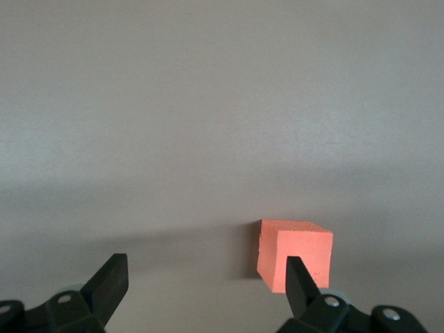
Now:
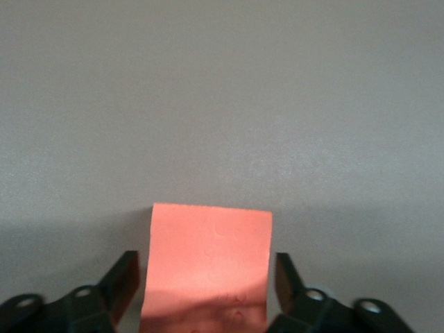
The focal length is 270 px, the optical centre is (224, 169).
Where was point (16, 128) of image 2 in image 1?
[185, 178]
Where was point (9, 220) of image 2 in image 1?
[186, 229]
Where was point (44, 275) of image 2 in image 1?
[205, 256]
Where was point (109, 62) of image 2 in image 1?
[231, 135]
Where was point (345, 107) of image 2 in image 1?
[374, 154]
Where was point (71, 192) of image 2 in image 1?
[215, 213]
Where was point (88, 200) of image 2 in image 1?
[224, 217]
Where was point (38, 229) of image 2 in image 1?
[200, 233]
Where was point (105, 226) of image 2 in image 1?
[234, 231]
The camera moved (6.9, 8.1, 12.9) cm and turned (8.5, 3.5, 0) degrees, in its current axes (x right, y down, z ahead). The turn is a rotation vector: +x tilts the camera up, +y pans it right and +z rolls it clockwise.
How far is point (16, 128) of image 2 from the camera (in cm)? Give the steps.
In image 1: (185, 178)
Lens distortion: small
Corrected for the turn = (185, 178) rotated by (-8.5, -3.5, 0) degrees = (167, 219)
Disparity in x = 167 - 16 = 151 px
Pixels from centre = 167 - 224 = -57 px
Depth = (focal length * move right - pixels from centre * move ahead) / disparity = (270 * 6.9 - (-57) * 12.9) / 151 = (1863 - (-735.3)) / 151 = 2598.3 / 151 = 17.2 cm
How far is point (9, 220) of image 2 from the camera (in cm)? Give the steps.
In image 1: (186, 229)
Lens distortion: small
Corrected for the turn = (186, 229) rotated by (-8.5, -3.5, 0) degrees = (167, 274)
Disparity in x = 167 - 9 = 158 px
Pixels from centre = 167 - 224 = -57 px
Depth = (focal length * move right - pixels from centre * move ahead) / disparity = (270 * 6.9 - (-57) * 12.9) / 158 = (1863 - (-735.3)) / 158 = 2598.3 / 158 = 16.4 cm
